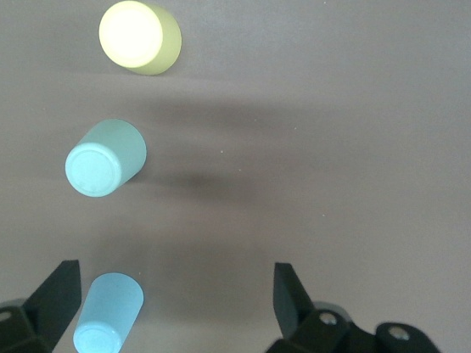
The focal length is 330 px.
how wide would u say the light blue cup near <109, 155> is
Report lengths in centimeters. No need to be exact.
6
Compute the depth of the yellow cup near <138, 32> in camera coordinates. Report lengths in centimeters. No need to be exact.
28
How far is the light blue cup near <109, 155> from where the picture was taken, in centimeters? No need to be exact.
31
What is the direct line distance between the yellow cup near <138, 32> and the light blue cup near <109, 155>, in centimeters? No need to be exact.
12
